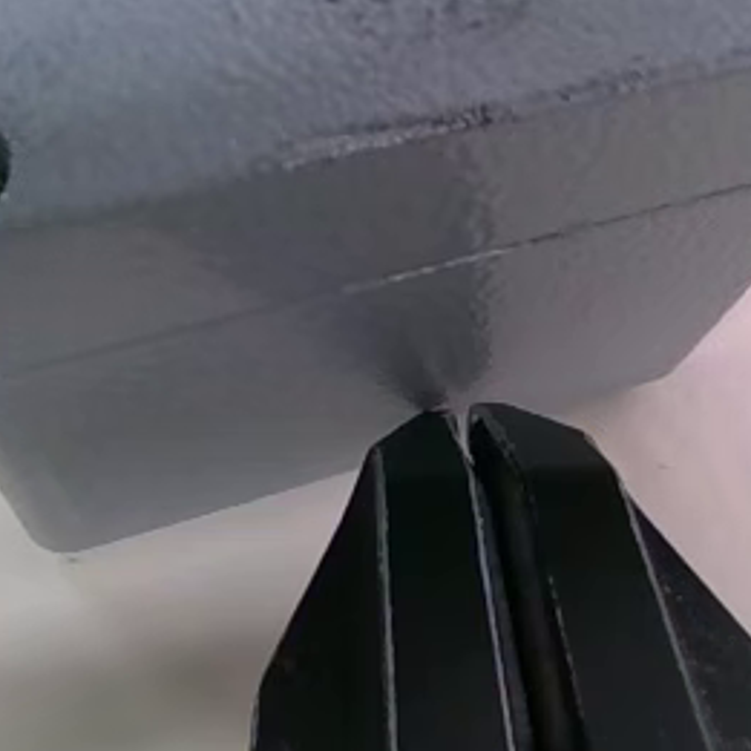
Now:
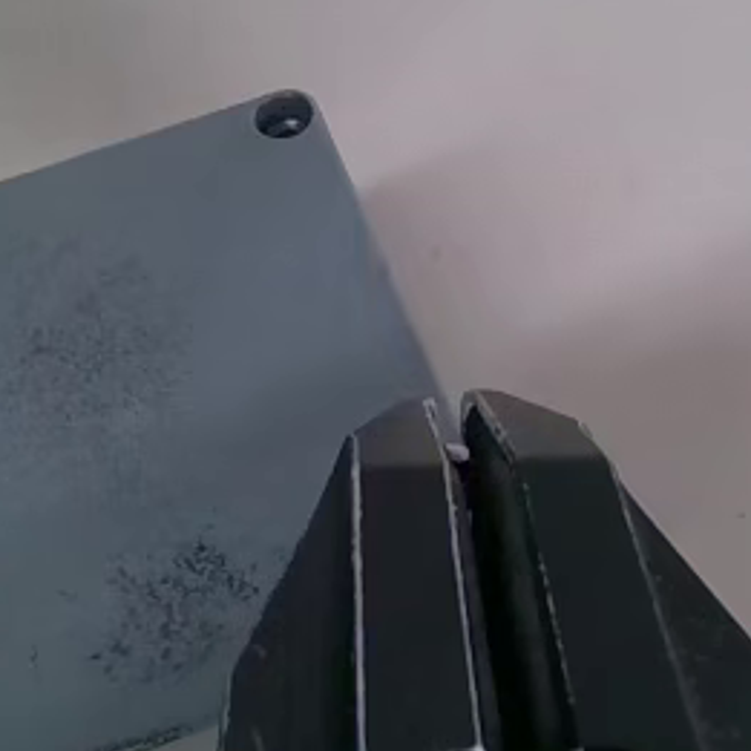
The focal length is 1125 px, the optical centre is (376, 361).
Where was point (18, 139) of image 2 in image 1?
out of view
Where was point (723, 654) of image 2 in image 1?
on the gripper
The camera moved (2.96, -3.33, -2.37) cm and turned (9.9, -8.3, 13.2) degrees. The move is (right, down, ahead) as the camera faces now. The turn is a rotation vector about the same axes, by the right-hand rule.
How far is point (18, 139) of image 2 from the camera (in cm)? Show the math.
In image 1: out of view, so can't triangulate
Estimated depth: about 21.8 cm
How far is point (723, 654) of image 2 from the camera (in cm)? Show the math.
In image 1: it moves with the camera, so can't triangulate
Estimated depth: about 6.7 cm
